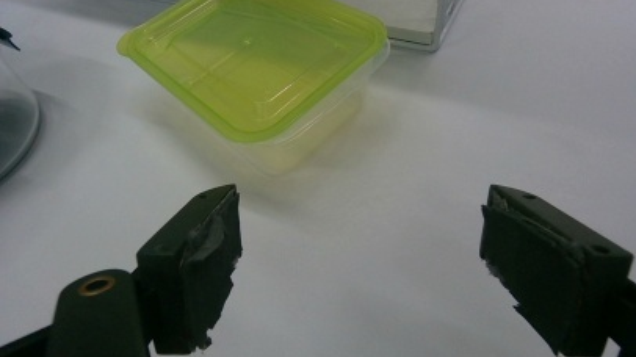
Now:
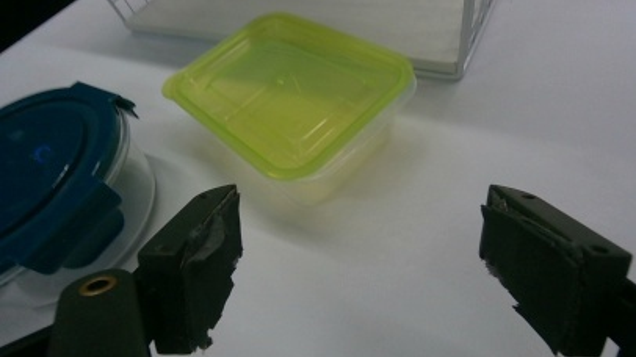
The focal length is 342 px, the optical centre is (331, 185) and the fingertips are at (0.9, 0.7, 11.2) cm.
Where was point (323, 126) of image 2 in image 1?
[289, 89]
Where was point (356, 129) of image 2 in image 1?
[323, 93]
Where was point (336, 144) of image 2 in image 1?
[301, 108]
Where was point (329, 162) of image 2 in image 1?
[294, 125]
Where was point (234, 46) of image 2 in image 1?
[199, 4]
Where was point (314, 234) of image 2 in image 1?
[280, 204]
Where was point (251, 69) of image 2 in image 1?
[217, 30]
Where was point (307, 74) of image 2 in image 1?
[277, 36]
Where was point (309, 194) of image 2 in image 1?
[274, 163]
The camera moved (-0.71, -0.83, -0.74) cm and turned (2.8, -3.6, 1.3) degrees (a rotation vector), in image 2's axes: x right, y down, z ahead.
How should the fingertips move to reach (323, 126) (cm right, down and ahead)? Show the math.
Same point in image 1: (289, 89)
Lens distortion: small
With the camera's turn undone = (289, 89) rotated by (-2.8, 3.6, -1.3) degrees = (309, 108)
Parallax in y = 108 − 126 = -18 px
Pixels from centre = 108 − 185 = -77 px
Depth = (focal length × move down − pixels from centre × move ahead) / parallax = (342 × (-0.83) − (-77) × (-0.74)) / (-18) = (-283.86 − 56.98) / (-18) = -340.84 / (-18) = 18.9 cm
Right of the camera = (x − centre x) × depth / focal length = (323 − 331) × 18.9 / 342 = -0.4 cm
Down from the camera = (y − centre y) × depth / focal length = (126 − 185) × 18.9 / 342 = -3.3 cm
From the fingertips = (right, down, depth) − fingertips = (-0.4, -3.3, 18.9) − (0.9, 0.7, 11.2) = (-1.3, -4.0, 7.7) cm
Between the fingers? no
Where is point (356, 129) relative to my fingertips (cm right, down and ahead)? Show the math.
Same point in image 1: (323, 93)
Lens distortion: small
With the camera's turn undone = (323, 93) rotated by (-2.8, 3.6, -1.3) degrees = (343, 111)
Parallax in y = 111 − 129 = -18 px
Pixels from centre = 111 − 185 = -74 px
Depth = (focal length × move down − pixels from centre × move ahead) / parallax = (342 × (-0.83) − (-74) × (-0.74)) / (-18) = (-283.86 − 54.76) / (-18) = -338.62 / (-18) = 18.8 cm
Right of the camera = (x − centre x) × depth / focal length = (356 − 331) × 18.8 / 342 = 1.4 cm
Down from the camera = (y − centre y) × depth / focal length = (129 − 185) × 18.8 / 342 = -3.1 cm
From the fingertips = (right, down, depth) − fingertips = (1.4, -3.1, 18.8) − (0.9, 0.7, 11.2) = (0.5, -3.8, 7.6) cm
Between the fingers? no
